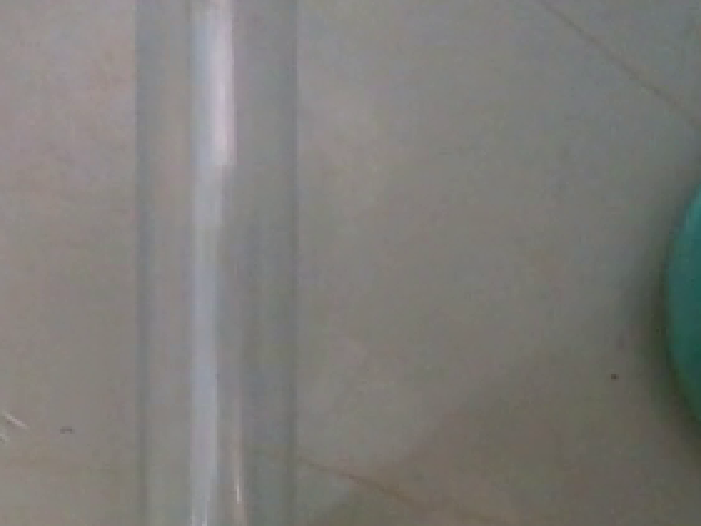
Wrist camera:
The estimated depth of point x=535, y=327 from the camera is 96mm.
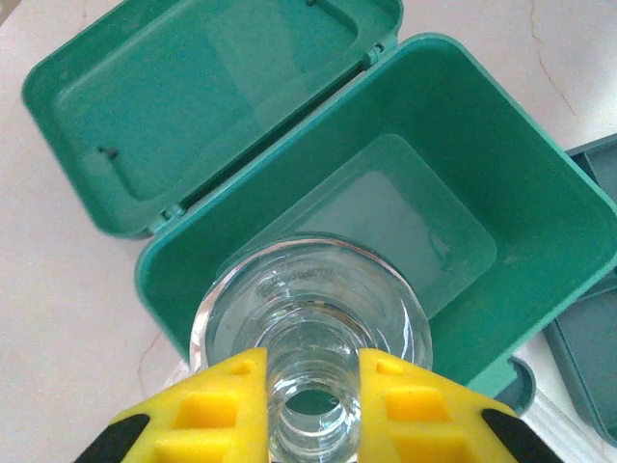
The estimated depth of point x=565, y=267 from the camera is 211mm.
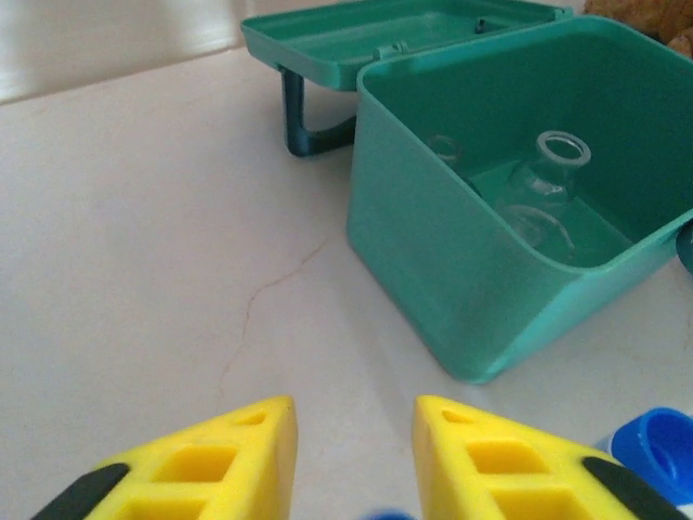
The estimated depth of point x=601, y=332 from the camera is 284mm.
